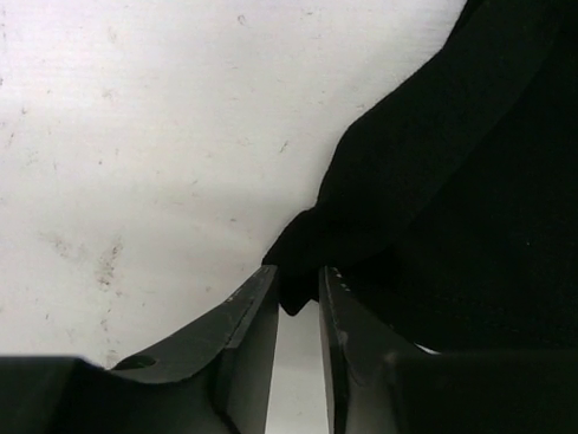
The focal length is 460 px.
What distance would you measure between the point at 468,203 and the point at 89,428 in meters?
0.126

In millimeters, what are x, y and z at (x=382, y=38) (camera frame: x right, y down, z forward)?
(30, -58, 149)

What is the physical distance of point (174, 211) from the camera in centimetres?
17.2

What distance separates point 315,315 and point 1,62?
0.504 ft

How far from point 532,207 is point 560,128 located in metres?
0.025

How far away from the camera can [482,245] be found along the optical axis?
0.144m

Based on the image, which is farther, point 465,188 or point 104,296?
point 104,296

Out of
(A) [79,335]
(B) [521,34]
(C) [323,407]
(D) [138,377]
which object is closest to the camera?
(D) [138,377]

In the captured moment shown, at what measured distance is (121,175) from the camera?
0.576ft

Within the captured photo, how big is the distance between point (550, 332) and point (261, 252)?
99mm

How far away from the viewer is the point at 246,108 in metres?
0.162

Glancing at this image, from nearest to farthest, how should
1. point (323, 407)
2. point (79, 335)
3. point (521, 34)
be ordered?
point (521, 34) → point (323, 407) → point (79, 335)

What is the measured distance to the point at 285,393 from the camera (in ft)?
0.557

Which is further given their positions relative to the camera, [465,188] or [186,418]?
[465,188]

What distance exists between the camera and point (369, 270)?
154 mm

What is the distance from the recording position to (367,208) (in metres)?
0.148

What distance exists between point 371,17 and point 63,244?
0.467ft

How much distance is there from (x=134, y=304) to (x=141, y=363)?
112 mm

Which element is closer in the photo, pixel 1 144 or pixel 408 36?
pixel 408 36

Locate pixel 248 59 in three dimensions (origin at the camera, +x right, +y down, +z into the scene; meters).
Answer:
(-0.014, -0.054, 0.160)

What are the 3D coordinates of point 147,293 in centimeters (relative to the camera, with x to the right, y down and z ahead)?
(-5.4, 3.0, 17.8)

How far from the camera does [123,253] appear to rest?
179 millimetres

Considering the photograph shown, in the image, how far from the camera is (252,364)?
0.379ft
